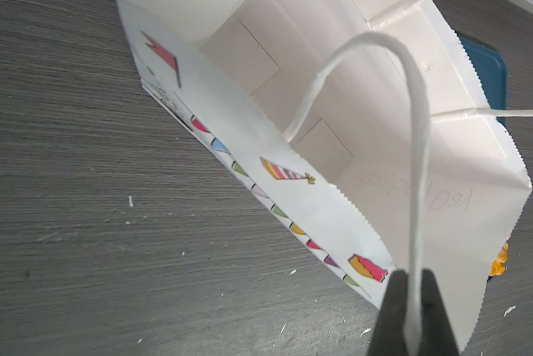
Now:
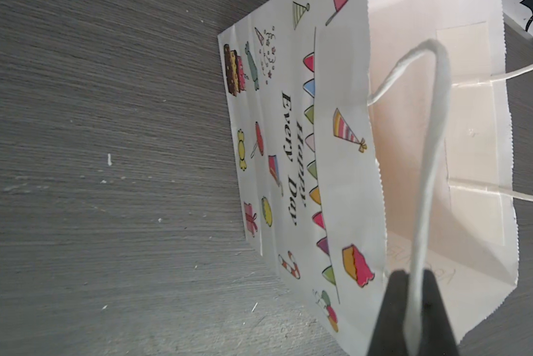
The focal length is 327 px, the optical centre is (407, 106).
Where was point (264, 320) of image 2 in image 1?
[293, 340]
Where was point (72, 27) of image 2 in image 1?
[84, 80]
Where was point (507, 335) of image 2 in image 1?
out of view
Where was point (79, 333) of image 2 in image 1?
out of view
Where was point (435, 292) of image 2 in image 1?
on the gripper
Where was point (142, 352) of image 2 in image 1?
out of view
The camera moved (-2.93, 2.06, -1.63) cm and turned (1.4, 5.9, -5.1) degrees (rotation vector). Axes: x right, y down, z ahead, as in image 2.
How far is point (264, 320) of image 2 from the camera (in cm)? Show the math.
Match in image 1: (293, 340)
Lens distortion: small, but non-square pixels can throw off triangulation
Estimated depth ~ 37.5 cm
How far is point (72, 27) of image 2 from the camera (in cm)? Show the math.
Match in image 1: (84, 80)
Lens distortion: small
Without the rotation = (84, 80) rotated by (-1.4, -5.9, 5.1) degrees = (15, 52)
Parallax in x = 15 - 72 = -57 px
Pixels from centre = 15 - 407 = -392 px
Depth = (focal length * move right - pixels from centre * move ahead) / parallax = (327 * (-2.93) - (-392) * (-1.63)) / (-57) = (-958.11 - 638.96) / (-57) = -1597.07 / (-57) = 28.0 cm
